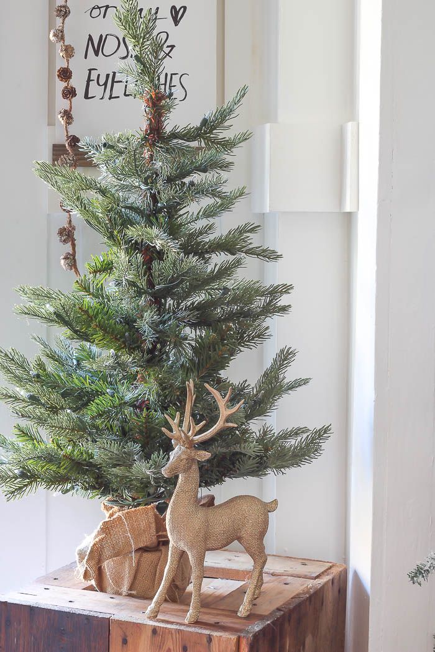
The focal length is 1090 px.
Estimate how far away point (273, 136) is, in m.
1.671
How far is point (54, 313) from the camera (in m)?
1.346
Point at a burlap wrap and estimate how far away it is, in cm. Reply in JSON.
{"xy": [130, 555], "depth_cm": 139.0}
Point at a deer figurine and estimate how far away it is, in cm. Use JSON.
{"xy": [210, 519], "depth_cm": 133.2}
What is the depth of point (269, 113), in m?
1.738
